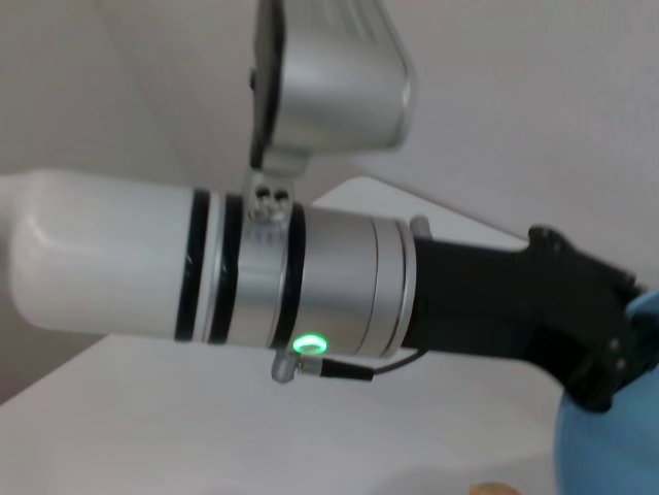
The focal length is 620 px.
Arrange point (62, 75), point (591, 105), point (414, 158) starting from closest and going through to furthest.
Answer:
point (591, 105) → point (414, 158) → point (62, 75)

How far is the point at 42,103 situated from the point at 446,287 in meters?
0.988

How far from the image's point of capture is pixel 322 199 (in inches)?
29.68

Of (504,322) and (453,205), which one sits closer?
(504,322)

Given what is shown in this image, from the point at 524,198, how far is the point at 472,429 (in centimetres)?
22.0

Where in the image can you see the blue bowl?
[618, 444]

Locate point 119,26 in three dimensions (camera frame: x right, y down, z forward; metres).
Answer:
(-0.366, -0.377, 1.065)

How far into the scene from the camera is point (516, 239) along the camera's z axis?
59.3 cm

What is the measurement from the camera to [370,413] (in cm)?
47.5

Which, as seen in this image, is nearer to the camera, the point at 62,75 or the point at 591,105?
the point at 591,105

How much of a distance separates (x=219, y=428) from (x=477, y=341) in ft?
1.026

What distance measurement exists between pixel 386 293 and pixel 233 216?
2.58 inches

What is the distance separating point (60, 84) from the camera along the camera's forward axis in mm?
1049

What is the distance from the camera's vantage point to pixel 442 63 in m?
0.525

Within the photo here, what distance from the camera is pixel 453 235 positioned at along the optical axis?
62.1cm

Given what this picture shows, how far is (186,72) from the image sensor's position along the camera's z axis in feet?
3.176

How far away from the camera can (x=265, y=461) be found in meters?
0.471

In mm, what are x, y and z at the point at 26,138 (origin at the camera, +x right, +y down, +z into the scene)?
(-517, -184, 1051)
